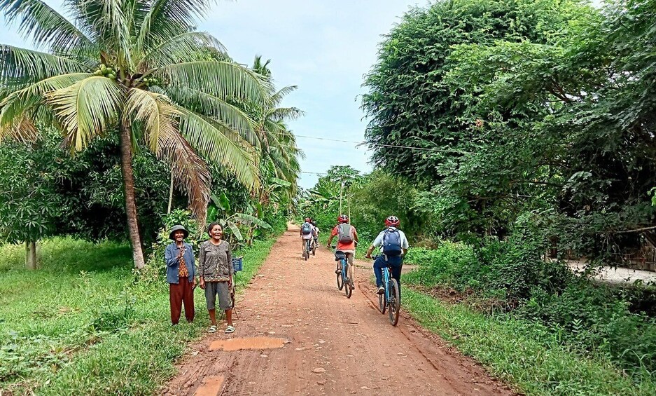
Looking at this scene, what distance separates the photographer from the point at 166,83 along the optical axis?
1098 centimetres

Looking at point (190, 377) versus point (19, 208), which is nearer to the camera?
point (190, 377)

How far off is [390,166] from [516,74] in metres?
8.29

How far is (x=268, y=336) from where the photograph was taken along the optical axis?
6.34 m

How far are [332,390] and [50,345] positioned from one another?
3.75 m

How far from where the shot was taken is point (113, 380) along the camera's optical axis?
13.7 feet

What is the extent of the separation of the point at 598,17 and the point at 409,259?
473 inches

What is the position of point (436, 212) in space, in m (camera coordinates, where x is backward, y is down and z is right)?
(-11.82, 0.38, 2.80)

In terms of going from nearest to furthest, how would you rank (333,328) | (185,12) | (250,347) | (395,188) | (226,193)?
(250,347)
(333,328)
(185,12)
(226,193)
(395,188)

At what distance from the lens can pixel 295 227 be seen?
61125 millimetres

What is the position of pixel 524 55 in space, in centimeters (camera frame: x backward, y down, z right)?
(-918, -287, 395)

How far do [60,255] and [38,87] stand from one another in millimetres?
12761

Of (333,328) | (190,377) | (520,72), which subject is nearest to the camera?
(190,377)

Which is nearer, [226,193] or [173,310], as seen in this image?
[173,310]

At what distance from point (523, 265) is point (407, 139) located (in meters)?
7.99

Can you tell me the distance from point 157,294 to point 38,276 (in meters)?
6.69

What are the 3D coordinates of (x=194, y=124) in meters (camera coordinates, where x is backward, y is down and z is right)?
(-10.20, -1.64, -2.97)

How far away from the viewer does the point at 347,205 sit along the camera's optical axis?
31.0 m

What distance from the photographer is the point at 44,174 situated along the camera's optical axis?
1293 centimetres

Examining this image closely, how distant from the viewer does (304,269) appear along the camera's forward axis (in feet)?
50.2

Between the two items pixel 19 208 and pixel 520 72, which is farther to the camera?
pixel 19 208

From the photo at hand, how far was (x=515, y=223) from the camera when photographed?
988 centimetres

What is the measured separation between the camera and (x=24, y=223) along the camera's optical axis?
12703mm
